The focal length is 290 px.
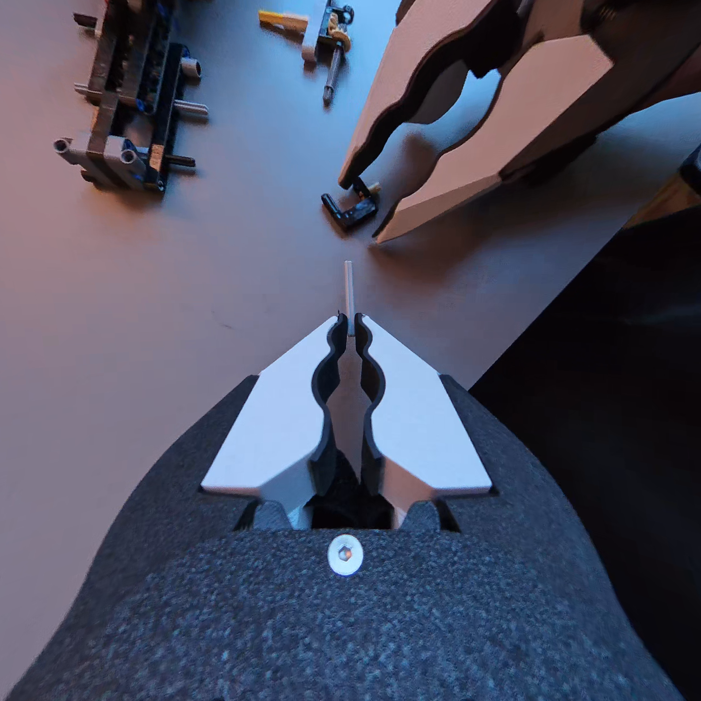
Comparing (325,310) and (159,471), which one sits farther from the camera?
(325,310)

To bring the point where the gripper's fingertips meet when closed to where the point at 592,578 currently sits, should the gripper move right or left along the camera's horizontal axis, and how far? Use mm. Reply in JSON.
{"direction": "right", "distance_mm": 42}

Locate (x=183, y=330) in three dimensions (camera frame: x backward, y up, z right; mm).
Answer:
(-161, 11, -91)

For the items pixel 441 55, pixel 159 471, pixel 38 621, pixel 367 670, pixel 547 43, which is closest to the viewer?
pixel 367 670

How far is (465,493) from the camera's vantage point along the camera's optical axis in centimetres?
6.4

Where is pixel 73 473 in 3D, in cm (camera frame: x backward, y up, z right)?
(-15.2, -6.3, -14.3)

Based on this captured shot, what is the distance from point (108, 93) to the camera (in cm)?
14.5

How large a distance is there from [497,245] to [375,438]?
15.4cm

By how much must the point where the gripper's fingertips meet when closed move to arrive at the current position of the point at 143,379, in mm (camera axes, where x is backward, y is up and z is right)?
(-5, -30, -111)

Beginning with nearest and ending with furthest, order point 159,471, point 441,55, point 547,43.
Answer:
point 159,471 → point 547,43 → point 441,55

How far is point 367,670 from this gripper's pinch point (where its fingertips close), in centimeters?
12.7

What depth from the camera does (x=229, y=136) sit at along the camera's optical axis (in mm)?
170

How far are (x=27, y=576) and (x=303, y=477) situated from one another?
189 millimetres

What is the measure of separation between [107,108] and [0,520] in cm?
21.2

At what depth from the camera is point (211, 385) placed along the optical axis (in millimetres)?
159

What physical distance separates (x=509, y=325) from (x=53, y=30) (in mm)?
312

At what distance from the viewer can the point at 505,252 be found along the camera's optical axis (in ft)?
0.573

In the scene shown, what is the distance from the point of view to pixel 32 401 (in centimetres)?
15.3

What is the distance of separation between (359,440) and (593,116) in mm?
163

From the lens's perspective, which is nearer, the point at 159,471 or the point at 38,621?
the point at 159,471

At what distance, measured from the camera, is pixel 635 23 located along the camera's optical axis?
0.294 feet

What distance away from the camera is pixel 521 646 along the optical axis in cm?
4.1

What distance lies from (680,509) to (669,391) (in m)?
0.048

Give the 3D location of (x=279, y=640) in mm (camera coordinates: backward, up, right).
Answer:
(-41, -40, -10)

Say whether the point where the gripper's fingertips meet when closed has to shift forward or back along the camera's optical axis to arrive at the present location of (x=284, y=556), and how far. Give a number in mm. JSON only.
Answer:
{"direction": "back", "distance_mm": 103}

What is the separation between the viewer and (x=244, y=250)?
16.6 cm

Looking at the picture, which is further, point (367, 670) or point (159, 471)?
point (159, 471)
